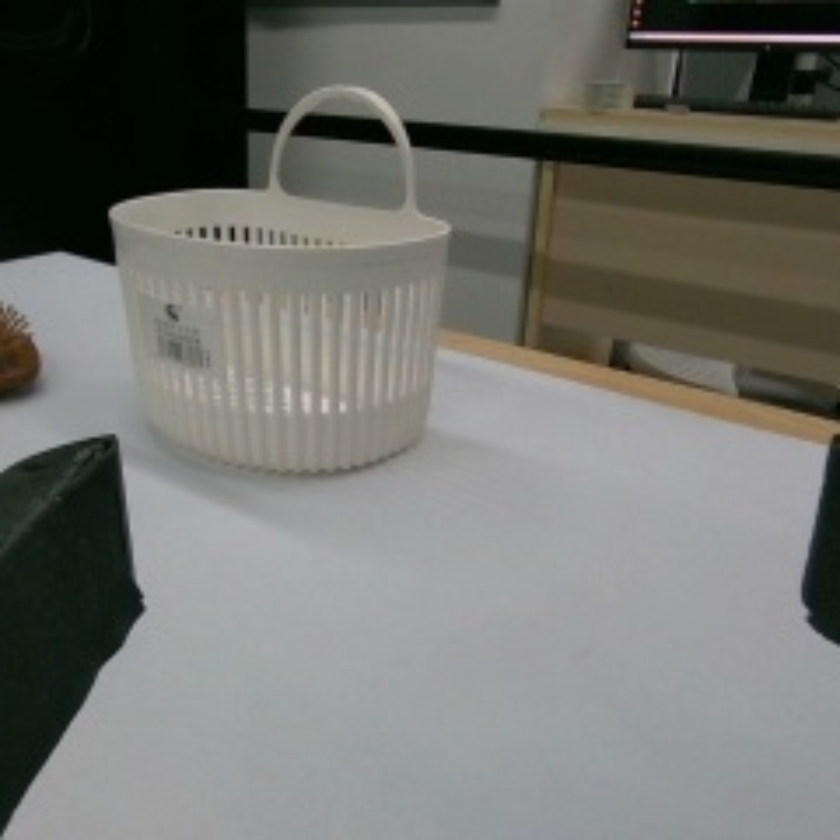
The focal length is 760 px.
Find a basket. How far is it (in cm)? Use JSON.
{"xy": [281, 285], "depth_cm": 28.9}
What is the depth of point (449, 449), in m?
0.362
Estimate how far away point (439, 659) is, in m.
0.230
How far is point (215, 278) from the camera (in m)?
0.292
